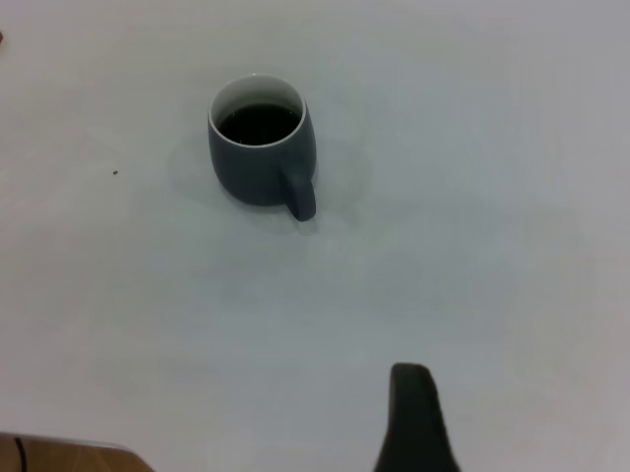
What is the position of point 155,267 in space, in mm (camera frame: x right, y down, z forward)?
(-135, 24, 522)

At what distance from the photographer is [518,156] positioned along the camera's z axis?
1.921 ft

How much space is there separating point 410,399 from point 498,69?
0.61 m

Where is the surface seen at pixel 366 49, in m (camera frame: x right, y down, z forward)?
(0.062, -0.209, 0.656)

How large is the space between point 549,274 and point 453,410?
15.2 centimetres

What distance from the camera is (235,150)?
483 millimetres

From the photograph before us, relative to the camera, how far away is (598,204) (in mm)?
559

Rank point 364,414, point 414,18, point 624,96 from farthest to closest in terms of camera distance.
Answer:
1. point 414,18
2. point 624,96
3. point 364,414

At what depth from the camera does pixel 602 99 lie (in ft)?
2.04

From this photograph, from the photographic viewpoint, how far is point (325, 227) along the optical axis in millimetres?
544

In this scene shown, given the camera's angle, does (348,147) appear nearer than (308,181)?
No

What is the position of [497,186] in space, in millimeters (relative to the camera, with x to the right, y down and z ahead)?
(177, -52, 568)

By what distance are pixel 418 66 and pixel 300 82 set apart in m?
0.13

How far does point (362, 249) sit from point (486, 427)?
0.580 ft

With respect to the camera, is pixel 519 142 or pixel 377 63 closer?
pixel 519 142

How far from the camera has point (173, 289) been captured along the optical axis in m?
0.51

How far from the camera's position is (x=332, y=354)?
0.48 m

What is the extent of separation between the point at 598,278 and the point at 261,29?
43.2 centimetres

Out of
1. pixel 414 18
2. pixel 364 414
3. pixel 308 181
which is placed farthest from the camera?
pixel 414 18

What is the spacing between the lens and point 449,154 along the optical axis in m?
0.59

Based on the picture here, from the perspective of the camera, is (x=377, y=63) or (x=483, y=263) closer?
(x=483, y=263)

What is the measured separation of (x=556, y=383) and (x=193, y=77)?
1.492ft

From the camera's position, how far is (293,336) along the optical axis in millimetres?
492
